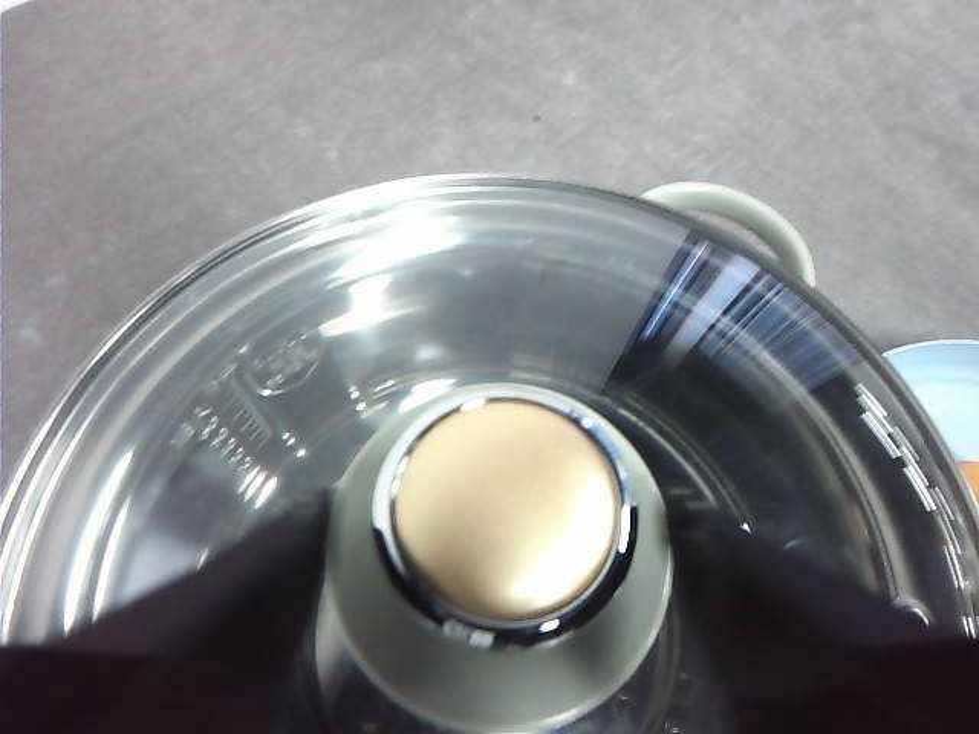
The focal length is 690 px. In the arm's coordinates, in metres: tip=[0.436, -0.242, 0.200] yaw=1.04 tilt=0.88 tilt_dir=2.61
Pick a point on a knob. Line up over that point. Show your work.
Knob: pixel (508, 528)
Going straight down, the gripper lands at: (500, 508)
Error right in the picture ≈ 0.002 m
Error up in the picture ≈ -0.007 m
Picture right, in the arm's axes = (cos(yaw), sin(yaw)) = (cos(1.04), sin(1.04)) = (0.506, 0.862)
Picture up, in the arm's axes = (-sin(yaw), cos(yaw)) = (-0.862, 0.506)
Move = error right × picture right + error up × picture up = 0.002 × (0.506, 0.862) + (-0.007) × (-0.862, 0.506) = (0.007, -0.002) m
Goal = tip + move = (0.436, -0.242) + (0.007, -0.002) = (0.443, -0.244) m
Length of the move = √(0.007² + (-0.002)²) = 0.007 m
Lined up before moving (within 0.02 m)? 0.007 < 0.02, so yes
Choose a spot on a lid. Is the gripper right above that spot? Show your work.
Lid: pixel (461, 306)
Going straight down, the gripper lands at: (500, 508)
Error right in the picture ≈ -0.012 m
Error up in the picture ≈ 0.083 m
Picture right, in the arm's axes = (cos(yaw), sin(yaw)) = (cos(1.04), sin(1.04)) = (0.506, 0.862)
Picture up, in the arm's axes = (-sin(yaw), cos(yaw)) = (-0.862, 0.506)
Move = error right × picture right + error up × picture up = -0.012 × (0.506, 0.862) + 0.083 × (-0.862, 0.506) = (-0.078, 0.032) m
Goal = tip + move = (0.436, -0.242) + (-0.078, 0.032) = (0.358, -0.210) m
Length of the move = √((-0.078)² + 0.032²) = 0.084 m
Lined up (within 0.02 m)? 0.084 ≥ 0.02, so no
